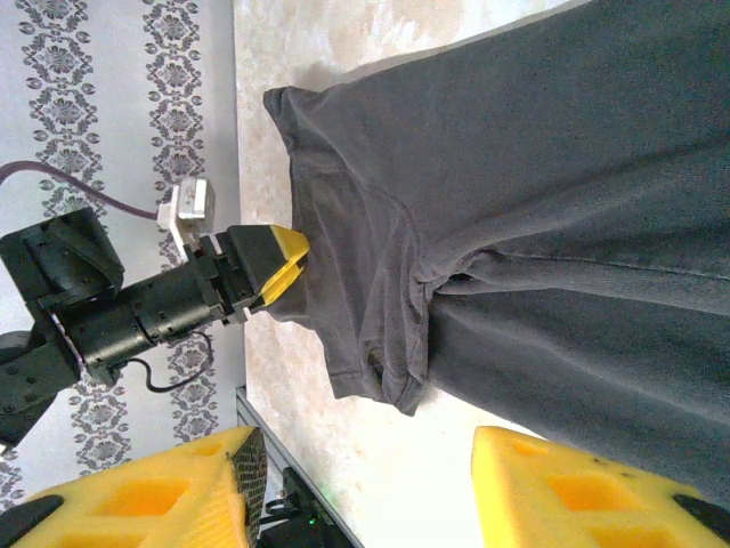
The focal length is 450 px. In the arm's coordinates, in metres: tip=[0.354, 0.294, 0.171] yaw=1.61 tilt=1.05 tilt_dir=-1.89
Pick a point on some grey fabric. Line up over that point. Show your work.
Grey fabric: pixel (513, 194)
Spot straight below the gripper: (700, 339)
Offset right in the picture ≈ -0.091 m
Offset up in the picture ≈ 0.059 m
Picture right, in the arm's axes = (cos(yaw), sin(yaw)) = (cos(1.61), sin(1.61)) = (-0.039, 0.999)
Picture up, in the arm's axes = (-sin(yaw), cos(yaw)) = (-0.999, -0.039)
Move = offset right * picture right + offset up * picture up = -0.091 * (-0.039, 0.999) + 0.059 * (-0.999, -0.039) = (-0.055, -0.093) m
Goal = tip + move = (0.354, 0.294) + (-0.055, -0.093) = (0.299, 0.201) m
Length of the move = sqrt((-0.055)^2 + (-0.093)^2) = 0.108 m
Lined up to begin with (within 0.02 m)? 0.108 >= 0.02, so no
